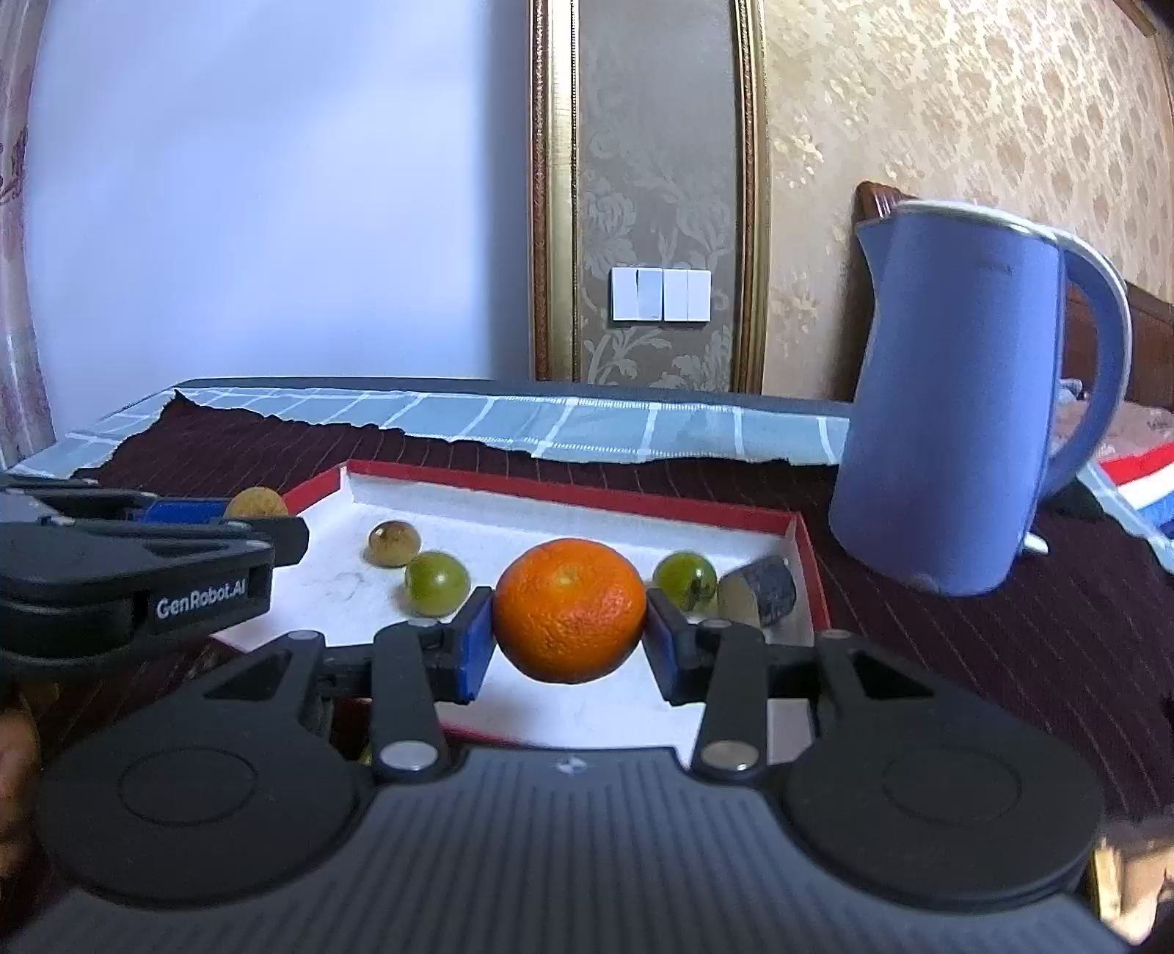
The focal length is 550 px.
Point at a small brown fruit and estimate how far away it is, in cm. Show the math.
Position in the image: (393, 542)
Opposite edges: (392, 520), (392, 568)
Apparent size = 568 - 520 = 48 px
True size ≈ 2.8 cm
Distance = focal length * true size / apparent size = 550 * 2.8 / 48 = 32.1 cm
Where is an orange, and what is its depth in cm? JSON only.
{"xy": [568, 610], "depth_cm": 12.2}
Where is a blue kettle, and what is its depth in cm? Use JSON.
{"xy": [953, 397], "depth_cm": 25.2}
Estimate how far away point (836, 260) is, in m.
0.93
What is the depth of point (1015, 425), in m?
0.24
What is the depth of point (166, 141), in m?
0.75
